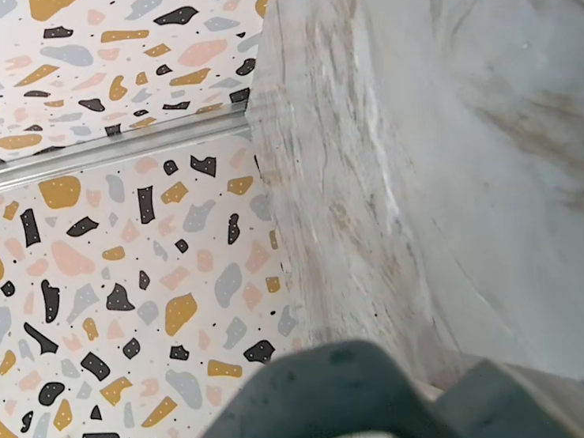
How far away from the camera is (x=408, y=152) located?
24.6 cm

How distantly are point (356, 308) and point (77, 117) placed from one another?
0.45 meters

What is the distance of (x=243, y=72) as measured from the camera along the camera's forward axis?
26.97 inches

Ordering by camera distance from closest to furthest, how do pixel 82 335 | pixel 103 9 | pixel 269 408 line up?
pixel 269 408 < pixel 103 9 < pixel 82 335

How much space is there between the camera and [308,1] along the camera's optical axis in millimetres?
340

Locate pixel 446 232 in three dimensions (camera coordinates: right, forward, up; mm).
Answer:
(57, 231, -4)

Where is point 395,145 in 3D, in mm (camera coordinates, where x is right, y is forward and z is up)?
(43, 258, 32)

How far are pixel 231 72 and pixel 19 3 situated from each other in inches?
12.02

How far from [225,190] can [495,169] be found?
64.0 centimetres

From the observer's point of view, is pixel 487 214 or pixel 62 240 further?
pixel 62 240

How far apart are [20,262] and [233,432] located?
2.604 ft

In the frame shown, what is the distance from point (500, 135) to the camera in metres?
0.18

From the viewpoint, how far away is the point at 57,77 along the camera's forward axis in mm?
539

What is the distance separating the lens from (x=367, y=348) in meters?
0.07

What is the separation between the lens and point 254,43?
61.8 cm

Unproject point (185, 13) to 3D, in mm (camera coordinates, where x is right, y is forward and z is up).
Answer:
(-106, 503, 187)

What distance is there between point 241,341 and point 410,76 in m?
0.61

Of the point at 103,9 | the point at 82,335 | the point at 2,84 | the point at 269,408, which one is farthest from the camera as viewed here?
the point at 82,335

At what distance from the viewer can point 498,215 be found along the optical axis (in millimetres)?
191

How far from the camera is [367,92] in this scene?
0.28 metres

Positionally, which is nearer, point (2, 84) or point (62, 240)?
point (2, 84)

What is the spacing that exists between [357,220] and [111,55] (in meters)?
0.34

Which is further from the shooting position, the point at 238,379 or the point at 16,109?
the point at 238,379
